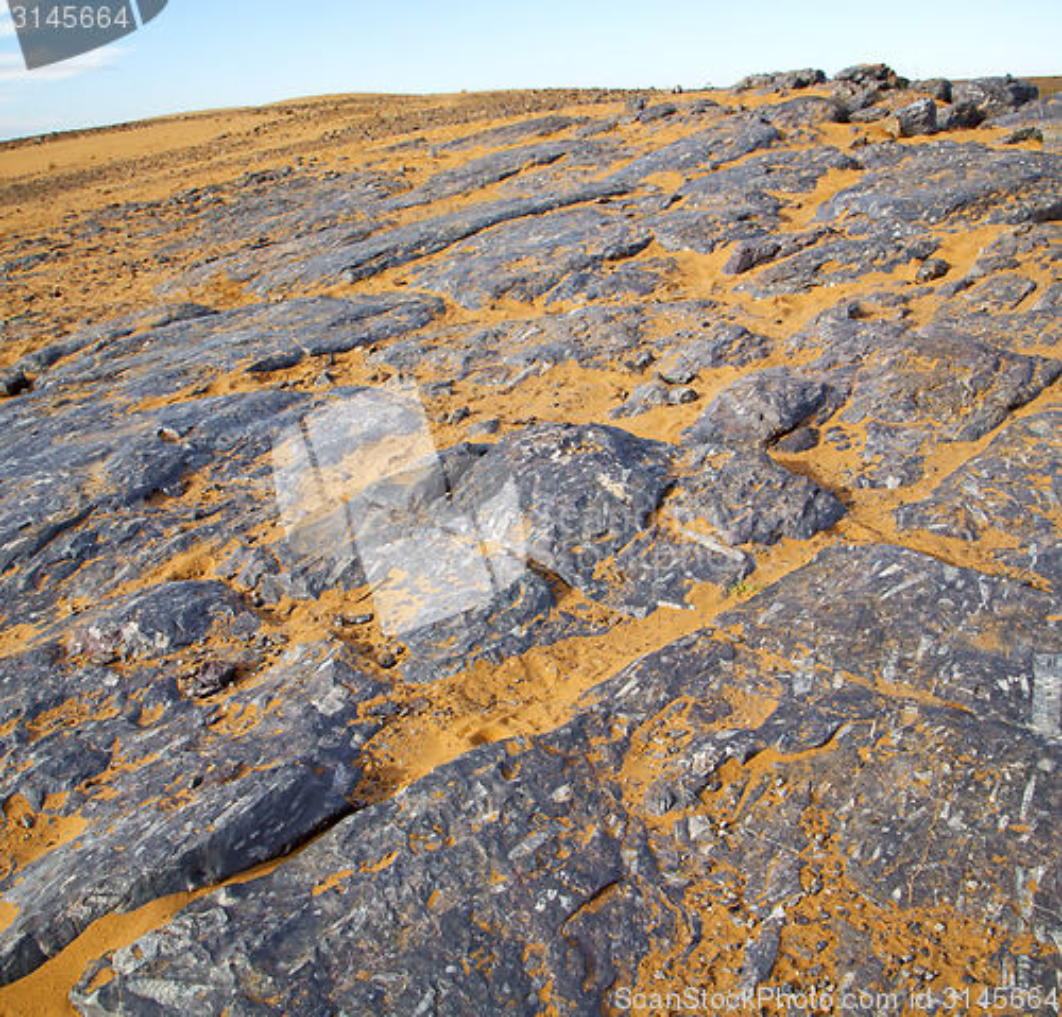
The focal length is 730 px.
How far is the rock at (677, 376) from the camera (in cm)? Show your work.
Edge pixels: (664, 380), (693, 369)
Physical size: about 21.4 cm
Size in the image = sqrt((693 - 664)^2 + (380 - 369)^2) = 31 px
Depth = focal length * physical size / size in the image = 730 * 21.4 / 31 = 503.9 cm
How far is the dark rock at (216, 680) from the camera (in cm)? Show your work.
Edge pixels: (191, 693), (236, 665)
Physical size: about 23.4 cm
Size in the image = sqrt((236 - 191)^2 + (693 - 665)^2) = 53 px
Depth = focal length * physical size / size in the image = 730 * 23.4 / 53 = 322.3 cm
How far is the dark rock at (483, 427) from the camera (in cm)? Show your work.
Edge pixels: (468, 429), (499, 424)
Physical size: about 21.1 cm
Size in the image = sqrt((499 - 468)^2 + (429 - 424)^2) = 31 px
Depth = focal length * physical size / size in the image = 730 * 21.1 / 31 = 496.9 cm
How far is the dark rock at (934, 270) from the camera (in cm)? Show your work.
Edge pixels: (915, 276), (949, 265)
Physical size: about 27.2 cm
Size in the image = sqrt((949 - 915)^2 + (276 - 265)^2) = 36 px
Depth = focal length * physical size / size in the image = 730 * 27.2 / 36 = 551.6 cm
